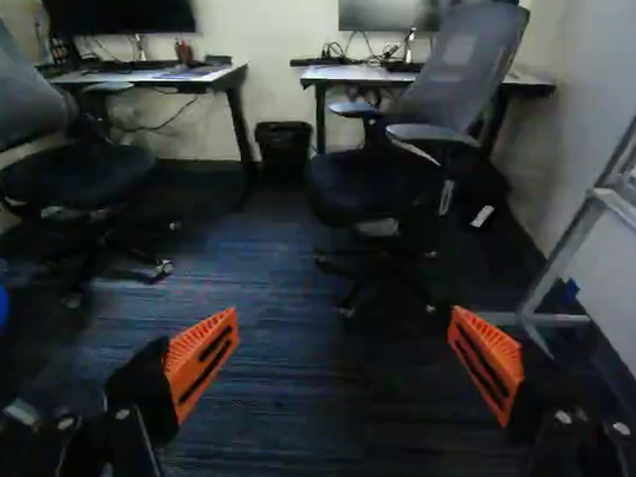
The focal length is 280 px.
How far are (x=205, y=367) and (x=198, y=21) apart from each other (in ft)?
7.18

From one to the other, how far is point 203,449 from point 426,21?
215.7cm

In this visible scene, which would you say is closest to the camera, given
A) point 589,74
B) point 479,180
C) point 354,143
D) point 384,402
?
point 384,402

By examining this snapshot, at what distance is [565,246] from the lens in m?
0.79

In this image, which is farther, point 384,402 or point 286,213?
point 286,213

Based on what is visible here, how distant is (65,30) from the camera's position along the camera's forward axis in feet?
5.50

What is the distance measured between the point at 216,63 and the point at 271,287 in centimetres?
147.6

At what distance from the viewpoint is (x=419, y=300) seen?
1229 millimetres

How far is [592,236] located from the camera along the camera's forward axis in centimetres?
103.2

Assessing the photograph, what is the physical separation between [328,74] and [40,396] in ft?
5.83

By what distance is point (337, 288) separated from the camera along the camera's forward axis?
131.0 cm

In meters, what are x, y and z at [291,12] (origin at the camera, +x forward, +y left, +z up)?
(1.668, 0.148, 1.289)

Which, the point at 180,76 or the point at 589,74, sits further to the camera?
the point at 180,76

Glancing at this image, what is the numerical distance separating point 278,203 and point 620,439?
1.92 meters

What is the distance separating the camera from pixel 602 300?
0.97 m

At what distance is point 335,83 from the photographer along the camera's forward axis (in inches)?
56.23

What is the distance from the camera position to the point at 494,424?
822mm

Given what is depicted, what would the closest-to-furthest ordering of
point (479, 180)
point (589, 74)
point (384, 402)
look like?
1. point (384, 402)
2. point (589, 74)
3. point (479, 180)

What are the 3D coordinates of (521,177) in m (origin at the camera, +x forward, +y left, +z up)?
(1.519, -1.150, 0.344)

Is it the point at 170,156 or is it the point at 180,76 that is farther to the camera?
the point at 170,156

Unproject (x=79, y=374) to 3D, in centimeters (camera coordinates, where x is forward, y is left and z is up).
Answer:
(103.0, 84.9, -48.9)

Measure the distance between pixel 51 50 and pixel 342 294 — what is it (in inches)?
92.06

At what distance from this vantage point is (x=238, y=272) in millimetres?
1422
